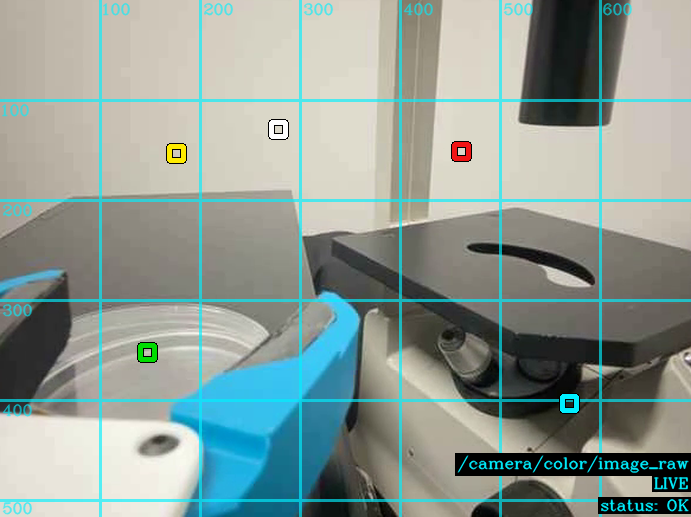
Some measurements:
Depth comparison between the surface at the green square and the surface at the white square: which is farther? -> surface at the white square
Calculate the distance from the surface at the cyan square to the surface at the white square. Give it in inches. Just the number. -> 33
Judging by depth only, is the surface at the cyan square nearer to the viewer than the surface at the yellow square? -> Yep
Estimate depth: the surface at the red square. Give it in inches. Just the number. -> 40
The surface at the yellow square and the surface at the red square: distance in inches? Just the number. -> 22
